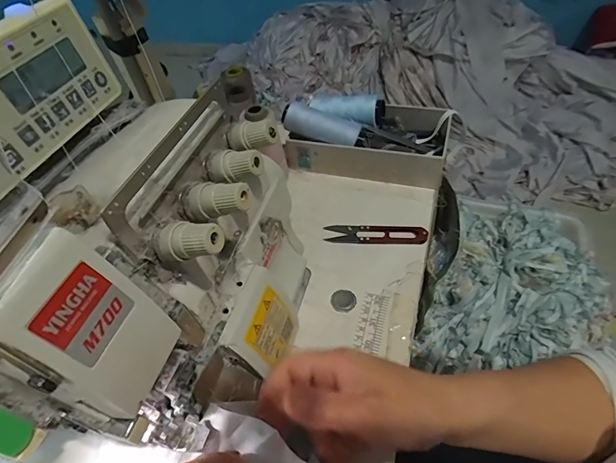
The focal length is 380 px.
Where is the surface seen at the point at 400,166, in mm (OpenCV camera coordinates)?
(120, -84, 494)

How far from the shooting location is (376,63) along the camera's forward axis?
1907 millimetres

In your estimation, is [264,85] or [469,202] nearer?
[469,202]

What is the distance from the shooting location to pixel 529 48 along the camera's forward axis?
2150 millimetres

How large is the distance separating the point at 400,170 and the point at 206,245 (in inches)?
13.98

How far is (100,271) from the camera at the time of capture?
167 mm

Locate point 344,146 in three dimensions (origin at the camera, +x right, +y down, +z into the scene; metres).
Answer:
(0.047, -0.109, 0.495)

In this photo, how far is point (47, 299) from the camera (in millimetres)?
149

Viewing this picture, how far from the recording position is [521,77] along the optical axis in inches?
84.84

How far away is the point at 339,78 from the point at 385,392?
1.964 metres

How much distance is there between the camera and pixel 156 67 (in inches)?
23.20

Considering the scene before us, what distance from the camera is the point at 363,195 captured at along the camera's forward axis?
0.509m

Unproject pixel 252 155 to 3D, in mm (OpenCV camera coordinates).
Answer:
(-35, -48, 244)

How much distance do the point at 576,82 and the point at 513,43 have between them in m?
0.412

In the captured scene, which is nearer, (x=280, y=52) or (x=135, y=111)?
(x=135, y=111)

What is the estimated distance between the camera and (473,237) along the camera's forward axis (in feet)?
2.899

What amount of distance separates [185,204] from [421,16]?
2134mm

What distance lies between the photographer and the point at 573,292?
769 millimetres

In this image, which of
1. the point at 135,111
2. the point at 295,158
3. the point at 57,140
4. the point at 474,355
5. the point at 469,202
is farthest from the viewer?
the point at 469,202

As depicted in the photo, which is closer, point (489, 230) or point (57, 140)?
point (57, 140)

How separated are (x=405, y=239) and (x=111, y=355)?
1.138ft

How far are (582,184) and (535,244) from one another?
3.765 feet

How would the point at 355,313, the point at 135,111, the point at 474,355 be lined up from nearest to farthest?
the point at 135,111, the point at 355,313, the point at 474,355
